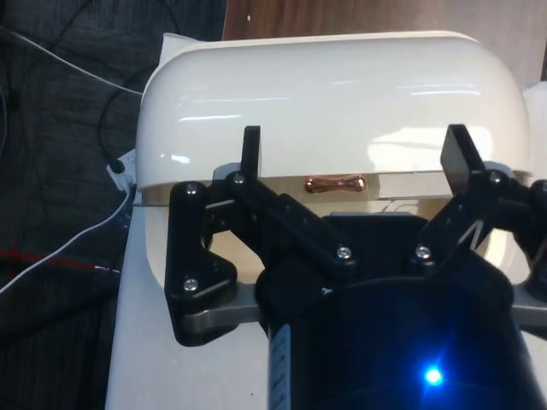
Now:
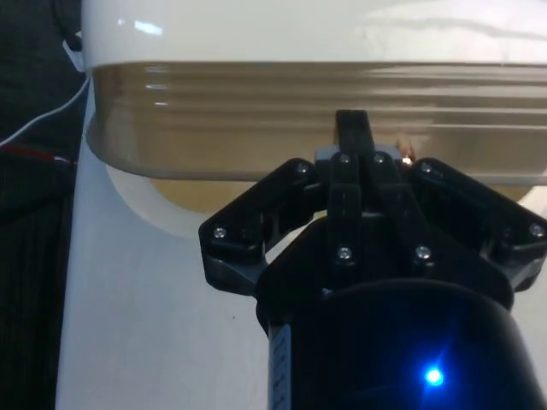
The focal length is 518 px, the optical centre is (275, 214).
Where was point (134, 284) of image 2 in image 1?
[167, 363]
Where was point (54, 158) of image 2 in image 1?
[94, 267]
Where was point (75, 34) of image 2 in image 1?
[117, 159]
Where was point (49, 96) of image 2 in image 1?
[93, 213]
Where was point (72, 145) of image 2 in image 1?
[112, 256]
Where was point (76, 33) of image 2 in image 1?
[118, 158]
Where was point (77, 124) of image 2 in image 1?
[116, 235]
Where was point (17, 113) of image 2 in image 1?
[64, 228]
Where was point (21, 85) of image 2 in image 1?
[69, 204]
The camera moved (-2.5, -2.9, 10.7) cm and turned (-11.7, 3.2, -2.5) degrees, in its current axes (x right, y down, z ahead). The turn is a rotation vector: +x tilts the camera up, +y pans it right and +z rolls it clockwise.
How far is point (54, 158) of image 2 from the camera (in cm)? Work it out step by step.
Same point in image 1: (94, 267)
Lens distortion: small
Corrected for the turn = (94, 267) rotated by (11.7, -3.2, 2.5) degrees = (61, 152)
Parallax in x = 61 - 54 = 7 px, too small to triangulate
Depth ~ 136.5 cm
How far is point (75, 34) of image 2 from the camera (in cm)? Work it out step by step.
Same point in image 1: (117, 159)
Lens distortion: small
Corrected for the turn = (117, 159) rotated by (11.7, -3.2, 2.5) degrees = (82, 38)
Parallax in x = 82 - 75 = 7 px, too small to triangulate
Depth ~ 129.0 cm
